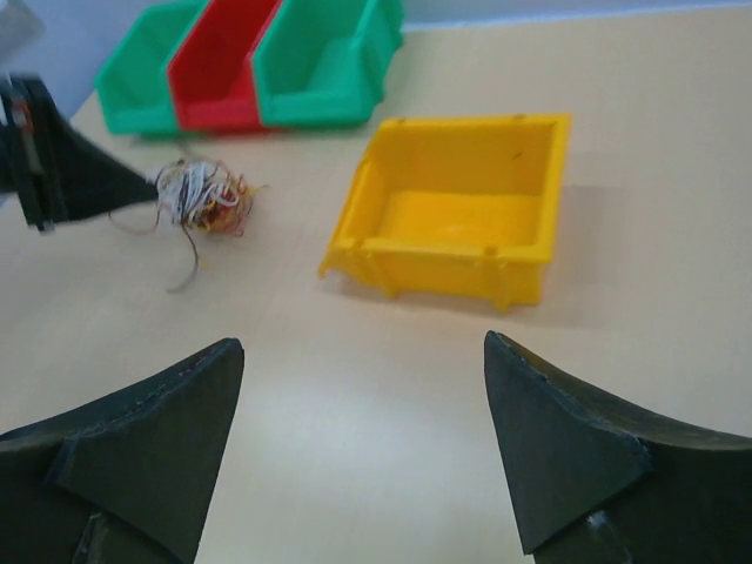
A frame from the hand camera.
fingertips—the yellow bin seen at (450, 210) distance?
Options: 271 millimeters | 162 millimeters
271 millimeters

